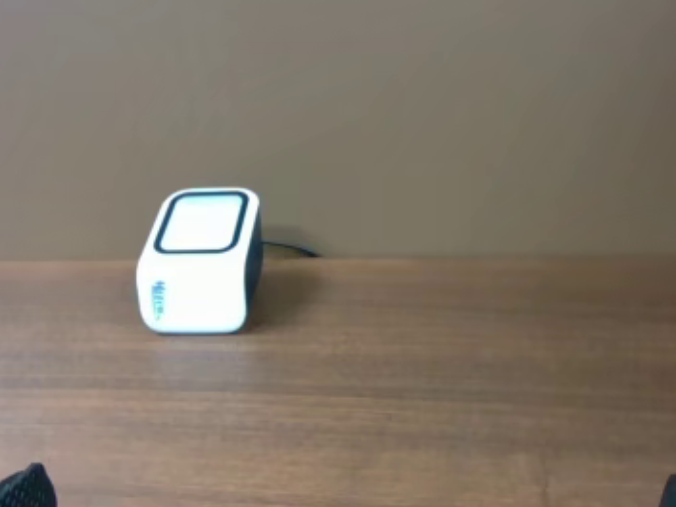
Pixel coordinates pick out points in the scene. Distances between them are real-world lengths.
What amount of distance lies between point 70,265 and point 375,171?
1.103 feet

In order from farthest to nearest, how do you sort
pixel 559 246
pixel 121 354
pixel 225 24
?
pixel 559 246, pixel 225 24, pixel 121 354

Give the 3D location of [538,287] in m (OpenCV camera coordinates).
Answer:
(0.183, 0.031, 0.560)

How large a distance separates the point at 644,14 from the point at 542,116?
11.5 cm

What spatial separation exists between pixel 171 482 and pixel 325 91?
1.213 ft

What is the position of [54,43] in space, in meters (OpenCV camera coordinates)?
(-0.264, -0.196, 0.592)

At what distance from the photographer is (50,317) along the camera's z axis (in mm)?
560

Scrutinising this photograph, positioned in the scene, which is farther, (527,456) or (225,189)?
(225,189)

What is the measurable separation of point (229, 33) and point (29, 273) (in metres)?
0.323

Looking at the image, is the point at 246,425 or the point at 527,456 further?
the point at 246,425

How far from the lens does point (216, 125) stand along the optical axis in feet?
1.994

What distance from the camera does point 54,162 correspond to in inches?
25.26

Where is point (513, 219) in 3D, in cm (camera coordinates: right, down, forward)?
(17.4, -3.3, 61.4)

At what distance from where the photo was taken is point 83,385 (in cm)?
46.0

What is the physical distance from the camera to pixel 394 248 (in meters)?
0.641

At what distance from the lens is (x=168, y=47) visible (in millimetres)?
582

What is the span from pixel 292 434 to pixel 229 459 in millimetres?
43

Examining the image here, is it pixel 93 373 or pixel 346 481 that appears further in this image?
pixel 93 373

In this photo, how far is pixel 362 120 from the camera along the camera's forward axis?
1.933ft

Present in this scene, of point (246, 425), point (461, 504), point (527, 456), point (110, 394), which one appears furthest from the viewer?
point (110, 394)

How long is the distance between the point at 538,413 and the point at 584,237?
0.892 ft

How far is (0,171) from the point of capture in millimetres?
652

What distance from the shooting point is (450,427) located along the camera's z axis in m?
0.392
